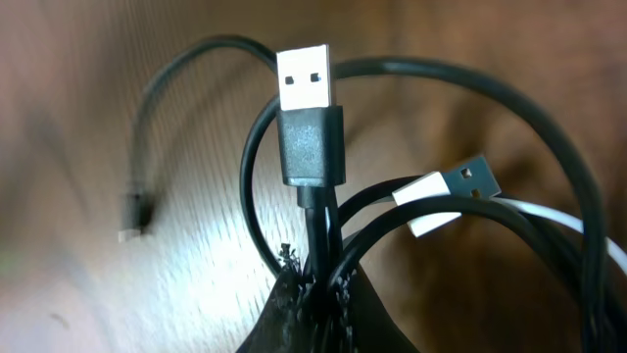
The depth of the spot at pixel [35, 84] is 8.5 inches.
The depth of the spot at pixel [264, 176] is 5.9 inches.
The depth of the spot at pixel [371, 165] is 5.2 inches.
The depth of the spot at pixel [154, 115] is 6.9 inches.
